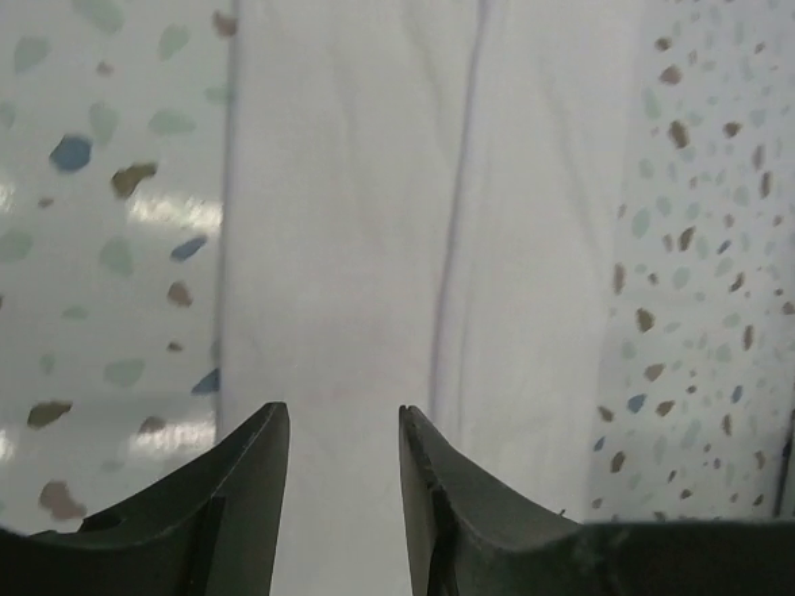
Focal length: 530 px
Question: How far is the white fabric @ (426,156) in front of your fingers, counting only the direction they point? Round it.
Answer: Roughly 16 centimeters.

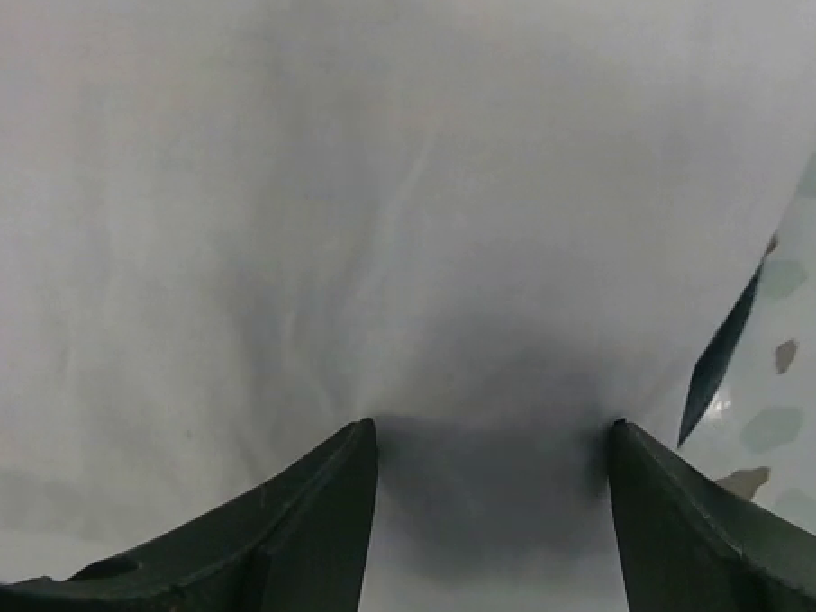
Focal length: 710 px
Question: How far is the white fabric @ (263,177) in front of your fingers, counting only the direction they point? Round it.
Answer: Roughly 5 centimeters.

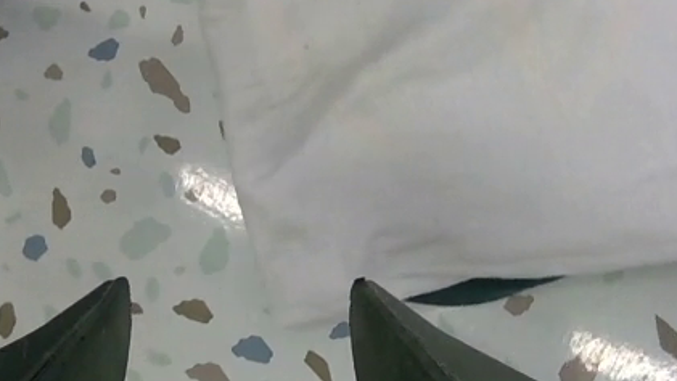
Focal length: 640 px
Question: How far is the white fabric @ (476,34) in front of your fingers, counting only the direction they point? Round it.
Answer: Roughly 12 centimeters.

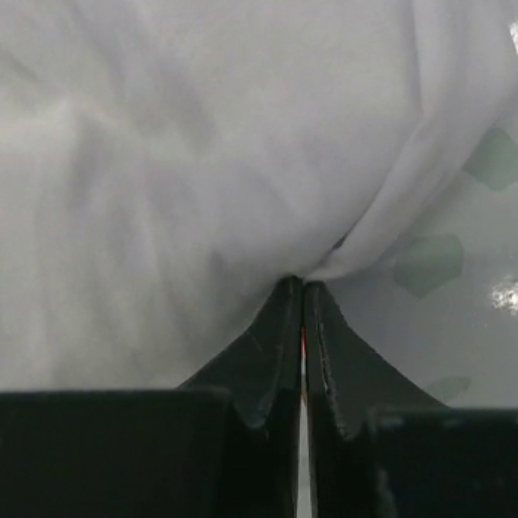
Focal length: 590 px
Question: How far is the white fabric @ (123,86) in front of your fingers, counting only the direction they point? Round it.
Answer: Roughly 4 centimeters.

